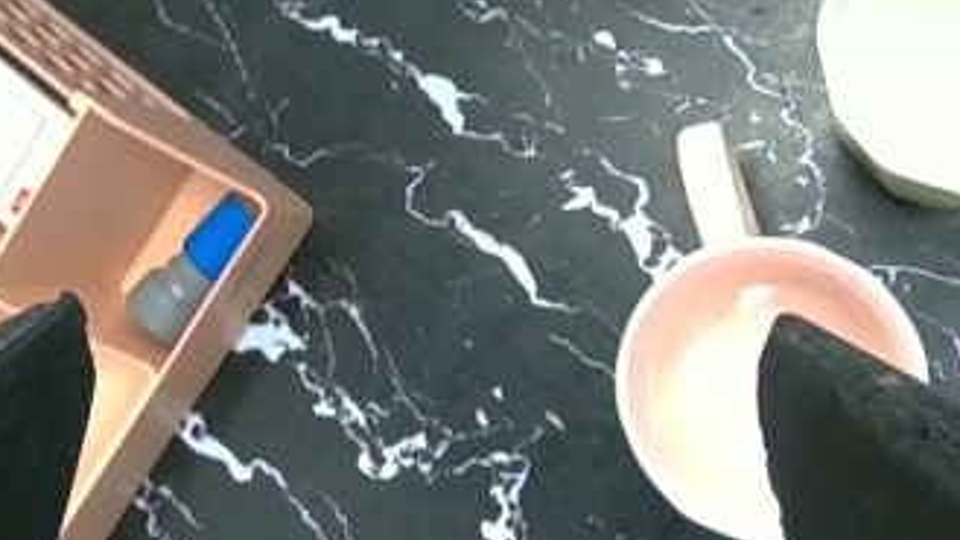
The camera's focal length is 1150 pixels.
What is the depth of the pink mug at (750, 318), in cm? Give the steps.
True size ≈ 8.0 cm
Edges: (629, 443), (819, 249)
Size in the image = √((819 - 629)² + (443 - 249)²) = 272 px
Distance from the camera = focal length · true size / size in the image = 1150 · 8.0 / 272 = 33.8 cm
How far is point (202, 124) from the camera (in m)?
0.501
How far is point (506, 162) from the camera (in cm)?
45.3
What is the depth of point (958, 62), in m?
0.299
